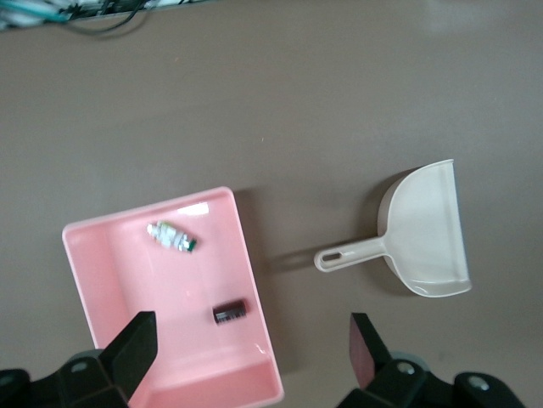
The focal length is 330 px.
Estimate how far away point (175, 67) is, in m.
0.543
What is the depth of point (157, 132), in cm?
54.5
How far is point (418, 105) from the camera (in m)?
0.578
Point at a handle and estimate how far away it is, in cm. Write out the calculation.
Pixel: (331, 259)
Edges: (346, 244), (352, 264)
Size in the image = √((352 - 346)² + (264 - 244)²) = 21 px
Physical size ≈ 3.3 cm
Depth = focal length · physical size / size in the image = 330 · 3.3 / 21 = 51.9 cm
